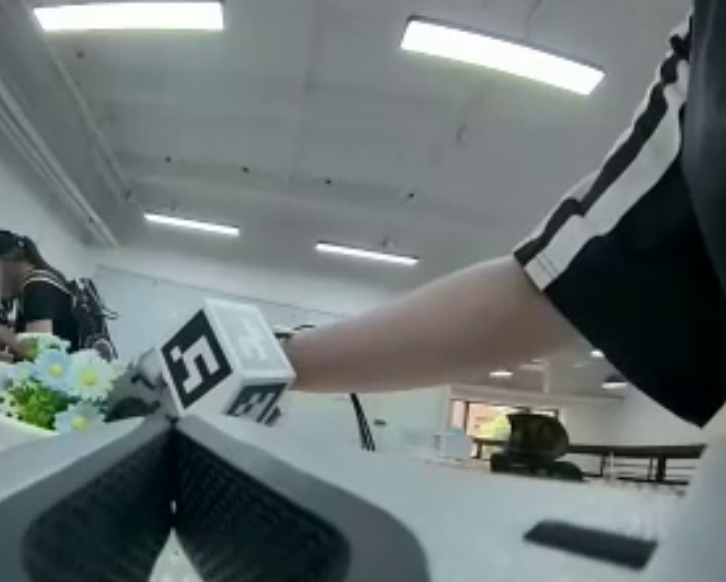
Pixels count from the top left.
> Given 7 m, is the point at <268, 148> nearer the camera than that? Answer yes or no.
yes
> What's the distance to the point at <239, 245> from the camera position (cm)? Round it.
547
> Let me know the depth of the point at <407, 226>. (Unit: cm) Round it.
587
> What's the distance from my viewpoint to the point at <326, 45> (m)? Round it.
2.87
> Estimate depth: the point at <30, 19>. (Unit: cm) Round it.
188
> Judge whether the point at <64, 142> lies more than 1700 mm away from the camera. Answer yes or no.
yes
